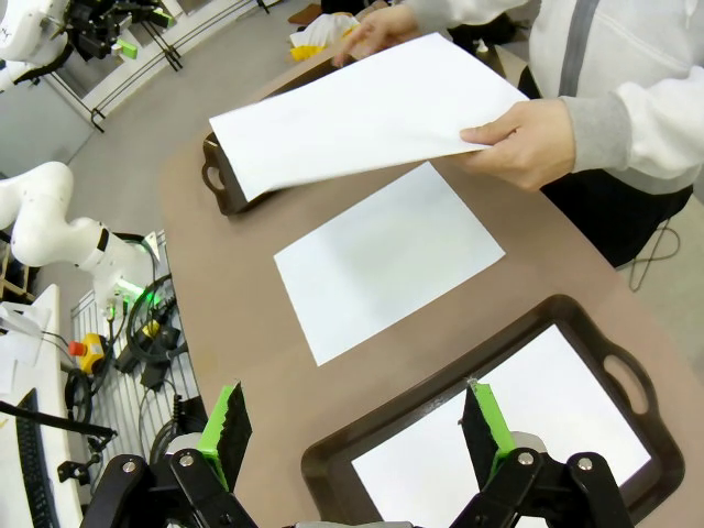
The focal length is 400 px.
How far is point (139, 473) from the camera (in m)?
0.085
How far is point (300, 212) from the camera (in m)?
0.661
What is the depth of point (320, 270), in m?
0.597
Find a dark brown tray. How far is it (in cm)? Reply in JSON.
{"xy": [341, 497], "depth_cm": 43.3}
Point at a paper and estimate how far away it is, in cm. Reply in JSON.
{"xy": [409, 242], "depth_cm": 56.5}
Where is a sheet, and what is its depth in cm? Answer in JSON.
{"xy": [416, 475], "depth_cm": 41.8}
